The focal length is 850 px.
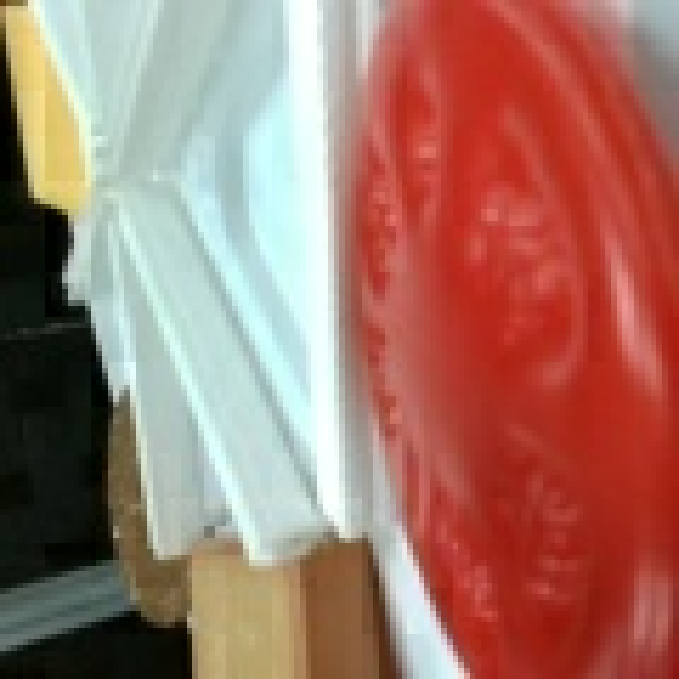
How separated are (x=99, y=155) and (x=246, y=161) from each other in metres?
0.042

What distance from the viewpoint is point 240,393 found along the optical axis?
13.5 cm

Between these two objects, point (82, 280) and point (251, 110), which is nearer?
point (251, 110)

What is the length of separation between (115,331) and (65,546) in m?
0.454

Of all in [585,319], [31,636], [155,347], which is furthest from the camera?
[31,636]

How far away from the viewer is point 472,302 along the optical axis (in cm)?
6.3

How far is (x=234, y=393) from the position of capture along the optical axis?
135mm

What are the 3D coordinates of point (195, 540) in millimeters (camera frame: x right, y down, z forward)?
(-40, 40, 199)

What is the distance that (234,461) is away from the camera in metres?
0.127

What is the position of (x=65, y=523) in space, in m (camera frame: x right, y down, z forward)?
(-0.236, 0.123, 0.675)

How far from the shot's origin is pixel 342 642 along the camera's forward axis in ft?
0.418

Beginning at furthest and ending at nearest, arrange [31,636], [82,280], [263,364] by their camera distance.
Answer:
[31,636], [82,280], [263,364]

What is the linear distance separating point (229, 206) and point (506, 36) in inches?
4.04

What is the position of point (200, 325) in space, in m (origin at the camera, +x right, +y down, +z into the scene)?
(-0.028, -0.007, 0.143)

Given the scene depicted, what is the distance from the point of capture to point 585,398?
49 mm

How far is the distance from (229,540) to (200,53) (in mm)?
91

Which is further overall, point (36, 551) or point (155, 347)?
point (36, 551)

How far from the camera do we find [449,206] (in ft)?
0.214

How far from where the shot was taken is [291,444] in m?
0.130

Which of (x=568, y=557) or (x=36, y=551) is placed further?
(x=36, y=551)

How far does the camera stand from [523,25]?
0.179ft

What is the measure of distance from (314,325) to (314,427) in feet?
0.051

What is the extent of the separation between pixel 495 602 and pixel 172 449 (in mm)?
132
